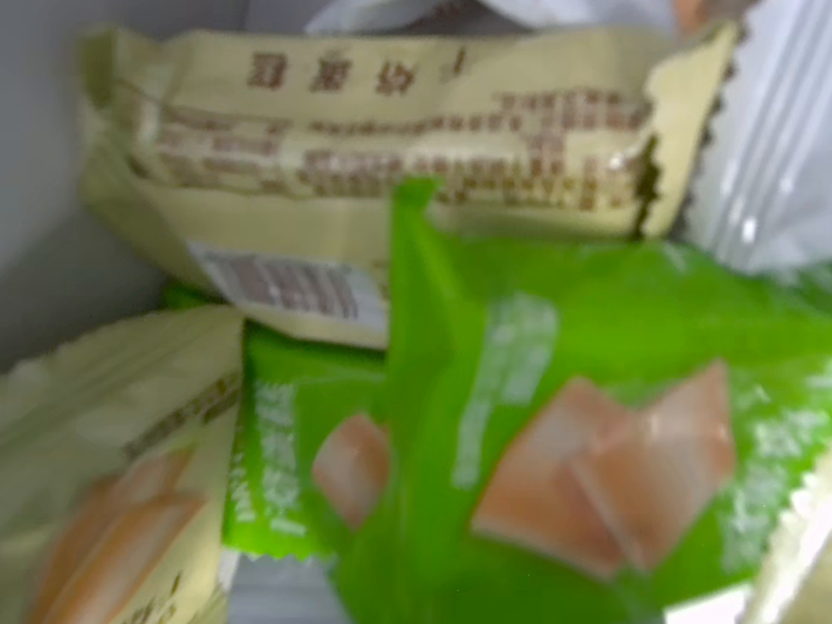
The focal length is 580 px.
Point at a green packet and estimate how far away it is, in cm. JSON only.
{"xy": [621, 393], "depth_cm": 5.9}
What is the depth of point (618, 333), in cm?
5.6
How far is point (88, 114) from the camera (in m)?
0.07
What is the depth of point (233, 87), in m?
0.07
